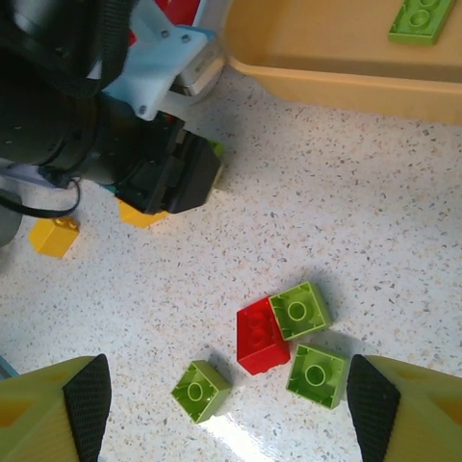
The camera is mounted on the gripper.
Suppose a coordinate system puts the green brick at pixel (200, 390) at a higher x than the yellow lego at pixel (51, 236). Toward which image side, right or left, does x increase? right
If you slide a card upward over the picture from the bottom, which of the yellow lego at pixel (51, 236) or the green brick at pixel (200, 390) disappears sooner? the green brick
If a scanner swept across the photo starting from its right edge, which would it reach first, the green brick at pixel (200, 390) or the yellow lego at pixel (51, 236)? the green brick
